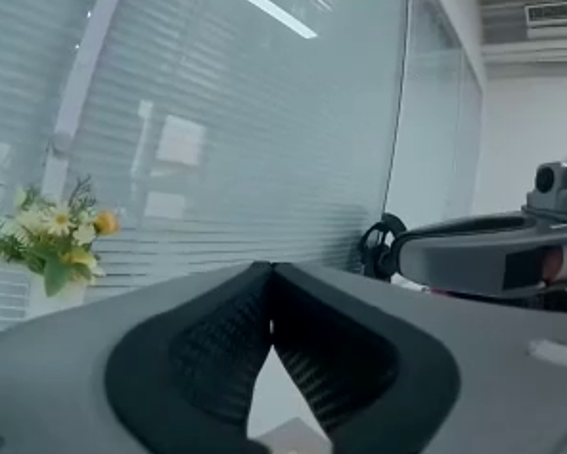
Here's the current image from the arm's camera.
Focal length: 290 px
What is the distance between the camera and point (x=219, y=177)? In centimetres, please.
58.2cm
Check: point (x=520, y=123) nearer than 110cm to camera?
No
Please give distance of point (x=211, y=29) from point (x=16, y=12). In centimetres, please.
34.6cm
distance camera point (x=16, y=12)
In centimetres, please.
23.2cm
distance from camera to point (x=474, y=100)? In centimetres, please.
223.6cm
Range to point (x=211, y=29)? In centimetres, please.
45.3cm
